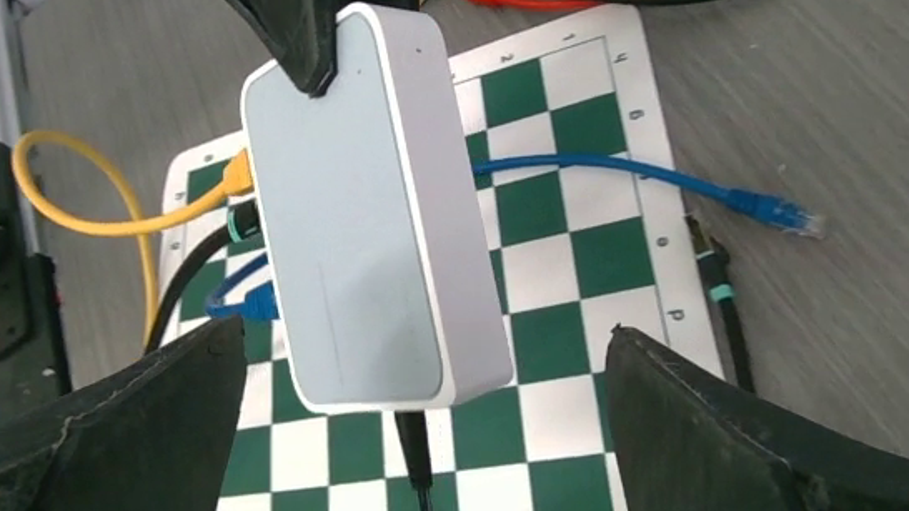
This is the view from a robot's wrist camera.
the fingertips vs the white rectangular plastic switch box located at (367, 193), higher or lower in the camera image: lower
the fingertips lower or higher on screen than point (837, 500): higher
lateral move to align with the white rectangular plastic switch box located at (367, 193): 0.014 m left
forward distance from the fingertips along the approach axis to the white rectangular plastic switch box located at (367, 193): 0.046 m
